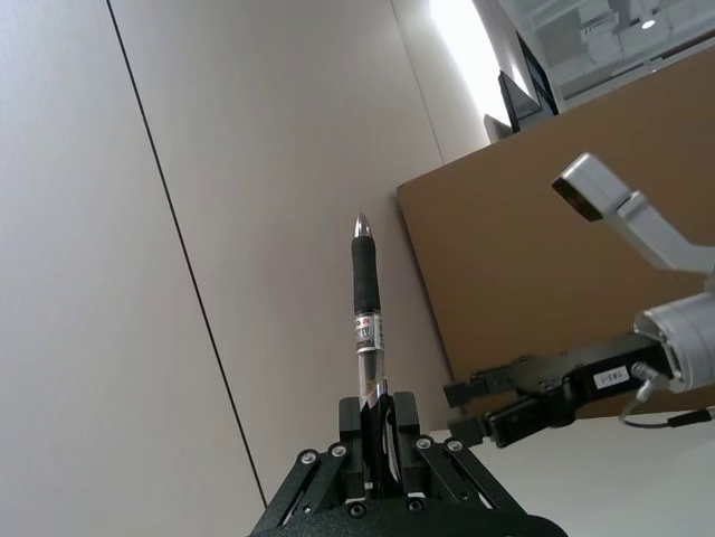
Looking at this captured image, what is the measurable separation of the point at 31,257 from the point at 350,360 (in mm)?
466

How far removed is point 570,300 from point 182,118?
0.734 metres

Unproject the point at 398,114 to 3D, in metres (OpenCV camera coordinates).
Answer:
(0.103, -0.389, 1.166)

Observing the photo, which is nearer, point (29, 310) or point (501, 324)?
point (29, 310)

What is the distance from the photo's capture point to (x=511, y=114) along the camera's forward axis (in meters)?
2.022

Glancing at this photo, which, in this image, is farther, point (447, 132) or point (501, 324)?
point (447, 132)

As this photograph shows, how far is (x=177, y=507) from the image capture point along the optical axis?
43.8 cm

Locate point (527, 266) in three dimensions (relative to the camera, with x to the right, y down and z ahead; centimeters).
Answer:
(33.3, 1.0, 86.9)

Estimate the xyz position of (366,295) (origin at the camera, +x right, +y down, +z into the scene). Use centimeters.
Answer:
(0.3, 1.4, 18.5)

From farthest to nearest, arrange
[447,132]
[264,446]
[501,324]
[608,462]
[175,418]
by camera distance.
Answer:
[447,132], [501,324], [608,462], [264,446], [175,418]

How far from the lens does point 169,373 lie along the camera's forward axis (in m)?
0.472

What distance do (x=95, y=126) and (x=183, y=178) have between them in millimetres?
109

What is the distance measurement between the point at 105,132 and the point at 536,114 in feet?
7.952

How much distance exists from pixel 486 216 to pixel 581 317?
0.264 metres

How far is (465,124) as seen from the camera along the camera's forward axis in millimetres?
1493

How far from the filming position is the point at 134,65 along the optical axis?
1.742ft

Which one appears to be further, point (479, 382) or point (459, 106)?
point (459, 106)

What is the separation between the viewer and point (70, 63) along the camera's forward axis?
0.469 m

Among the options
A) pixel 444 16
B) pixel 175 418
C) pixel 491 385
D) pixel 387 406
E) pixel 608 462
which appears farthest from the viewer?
pixel 444 16

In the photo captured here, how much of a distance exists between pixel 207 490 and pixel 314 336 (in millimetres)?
262

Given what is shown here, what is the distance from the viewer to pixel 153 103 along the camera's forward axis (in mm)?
541

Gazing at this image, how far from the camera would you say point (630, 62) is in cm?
253.8

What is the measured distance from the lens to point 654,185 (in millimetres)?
747
